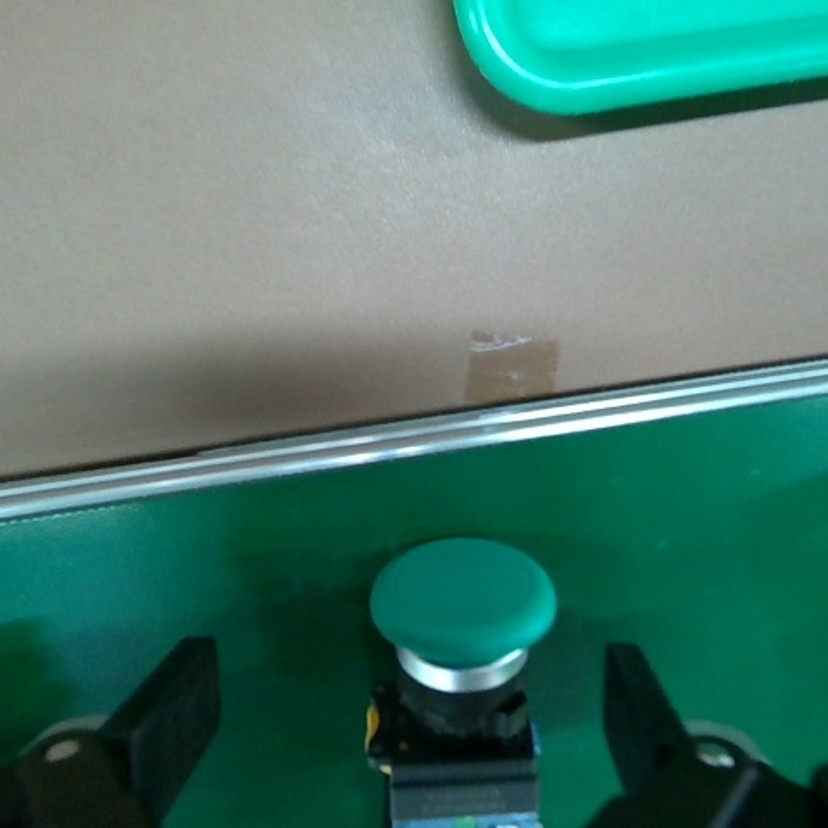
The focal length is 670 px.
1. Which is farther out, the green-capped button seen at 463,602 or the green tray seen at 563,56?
The green tray.
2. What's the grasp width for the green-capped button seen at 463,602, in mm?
About 39 mm.
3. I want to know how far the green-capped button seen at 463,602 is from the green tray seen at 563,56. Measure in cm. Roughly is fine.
About 16 cm.
